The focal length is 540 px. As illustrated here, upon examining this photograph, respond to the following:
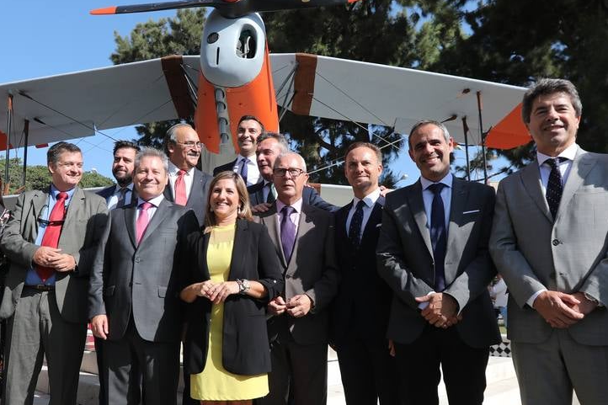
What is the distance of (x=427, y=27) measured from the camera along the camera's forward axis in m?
16.0

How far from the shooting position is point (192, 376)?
252 centimetres

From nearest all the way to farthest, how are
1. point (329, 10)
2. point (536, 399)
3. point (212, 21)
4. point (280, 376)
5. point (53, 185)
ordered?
point (536, 399), point (280, 376), point (53, 185), point (212, 21), point (329, 10)

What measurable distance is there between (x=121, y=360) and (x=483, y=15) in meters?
11.7

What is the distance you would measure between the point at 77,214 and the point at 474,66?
34.8 ft

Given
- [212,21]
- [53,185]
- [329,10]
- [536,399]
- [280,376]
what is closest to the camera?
[536,399]

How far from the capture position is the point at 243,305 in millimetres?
2507

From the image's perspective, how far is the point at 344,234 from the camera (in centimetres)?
291

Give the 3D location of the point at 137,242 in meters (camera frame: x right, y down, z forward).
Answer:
(-0.89, 0.21, 2.81)

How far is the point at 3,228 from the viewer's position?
3.04 meters

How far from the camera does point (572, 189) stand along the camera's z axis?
2.23 m

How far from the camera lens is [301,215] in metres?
2.92

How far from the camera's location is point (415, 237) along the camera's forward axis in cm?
250

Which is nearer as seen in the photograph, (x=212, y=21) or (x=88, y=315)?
(x=88, y=315)

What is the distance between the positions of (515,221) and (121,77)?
7.27m

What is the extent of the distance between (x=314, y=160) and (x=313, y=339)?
47.6 ft

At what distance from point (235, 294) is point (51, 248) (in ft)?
3.90

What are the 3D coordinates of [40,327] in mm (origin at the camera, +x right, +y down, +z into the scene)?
(-1487, 702, 2925)

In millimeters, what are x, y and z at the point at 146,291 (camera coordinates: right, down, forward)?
(-808, 456, 2704)

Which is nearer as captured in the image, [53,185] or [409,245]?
[409,245]

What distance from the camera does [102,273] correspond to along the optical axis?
2.89 meters

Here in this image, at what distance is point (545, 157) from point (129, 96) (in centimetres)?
785
